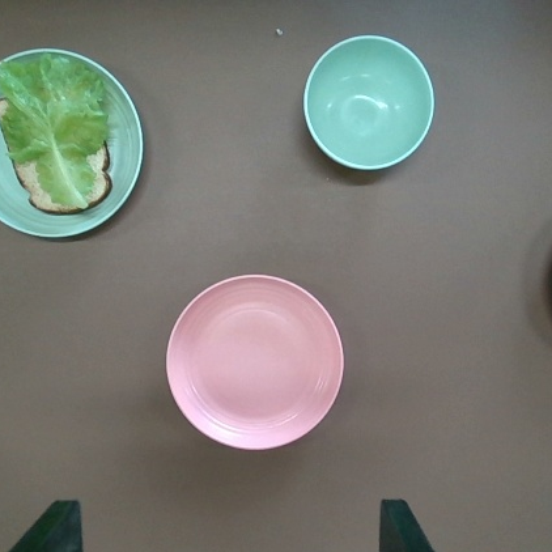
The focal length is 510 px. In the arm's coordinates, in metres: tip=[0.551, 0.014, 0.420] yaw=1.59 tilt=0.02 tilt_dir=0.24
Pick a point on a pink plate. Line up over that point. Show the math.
Pink plate: pixel (255, 362)
Where the gripper would land: (254, 332)
Error right in the picture ≈ 0.001 m
Error up in the picture ≈ -0.036 m
Picture right, in the arm's axes = (cos(yaw), sin(yaw)) = (cos(1.59), sin(1.59)) = (-0.019, 1.000)
Picture up, in the arm's axes = (-sin(yaw), cos(yaw)) = (-1.000, -0.019)
Move = error right × picture right + error up × picture up = 0.001 × (-0.019, 1.000) + (-0.036) × (-1.000, -0.019) = (0.036, 0.002) m
Goal = tip + move = (0.551, 0.014) + (0.036, 0.002) = (0.587, 0.016) m
Length of the move = √(0.036² + 0.002²) = 0.036 m
Lined up before moving (within 0.02 m)? 0.036 ≥ 0.02, so no
